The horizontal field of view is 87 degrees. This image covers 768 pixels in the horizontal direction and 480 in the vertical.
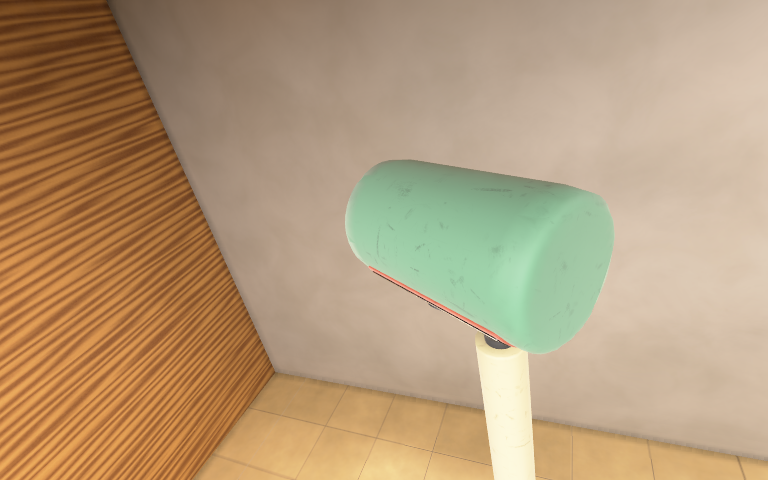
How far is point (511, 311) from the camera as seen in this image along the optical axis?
0.24 metres

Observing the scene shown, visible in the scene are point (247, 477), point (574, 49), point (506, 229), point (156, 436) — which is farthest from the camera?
point (247, 477)

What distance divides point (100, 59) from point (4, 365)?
53.53 inches

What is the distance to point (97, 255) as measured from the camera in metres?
1.85

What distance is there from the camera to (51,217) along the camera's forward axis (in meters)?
1.69

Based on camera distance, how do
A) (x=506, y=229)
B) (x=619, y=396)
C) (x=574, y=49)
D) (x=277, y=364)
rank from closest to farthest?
1. (x=506, y=229)
2. (x=574, y=49)
3. (x=619, y=396)
4. (x=277, y=364)

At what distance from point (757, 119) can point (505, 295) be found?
1.49 metres

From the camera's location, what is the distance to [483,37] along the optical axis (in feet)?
4.53

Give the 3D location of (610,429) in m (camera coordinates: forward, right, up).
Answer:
(2.045, 1.149, -0.962)

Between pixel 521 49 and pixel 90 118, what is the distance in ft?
6.07

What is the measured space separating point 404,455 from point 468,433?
37.0 centimetres

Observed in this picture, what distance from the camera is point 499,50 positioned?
54.42 inches

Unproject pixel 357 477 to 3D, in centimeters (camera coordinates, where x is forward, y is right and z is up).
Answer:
(212.9, -14.0, -125.5)

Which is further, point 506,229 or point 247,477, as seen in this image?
point 247,477

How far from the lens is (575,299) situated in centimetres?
27.1

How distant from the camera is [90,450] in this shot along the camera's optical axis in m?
1.83

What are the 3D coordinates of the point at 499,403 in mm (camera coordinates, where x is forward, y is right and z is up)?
(429, 123, -174)

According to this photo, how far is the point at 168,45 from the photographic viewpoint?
1879 mm

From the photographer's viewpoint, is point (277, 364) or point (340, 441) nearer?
point (340, 441)

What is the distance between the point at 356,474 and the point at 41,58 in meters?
2.41

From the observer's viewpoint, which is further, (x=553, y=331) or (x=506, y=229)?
(x=553, y=331)

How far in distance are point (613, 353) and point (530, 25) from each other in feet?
4.67

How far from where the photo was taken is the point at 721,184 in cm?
133.6
